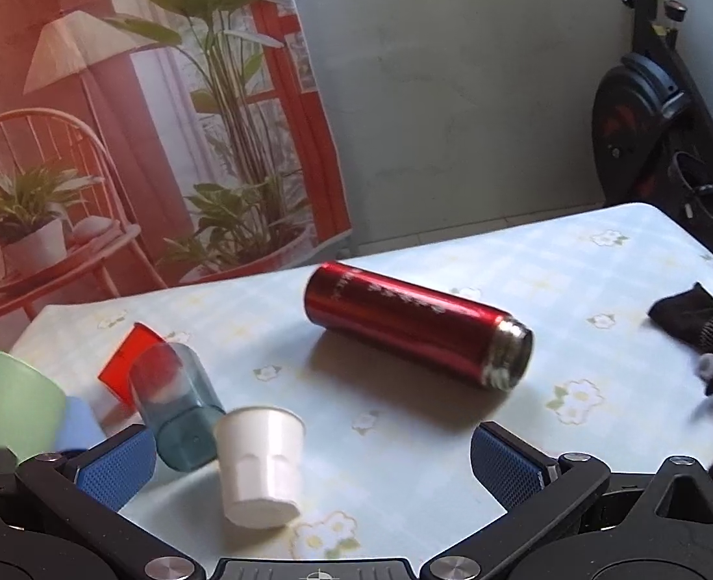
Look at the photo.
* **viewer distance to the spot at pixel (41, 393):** 8 inches
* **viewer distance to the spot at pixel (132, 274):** 38 inches
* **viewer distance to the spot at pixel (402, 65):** 50 inches
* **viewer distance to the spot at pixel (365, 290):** 16 inches
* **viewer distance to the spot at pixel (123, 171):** 35 inches
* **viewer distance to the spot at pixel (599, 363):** 14 inches
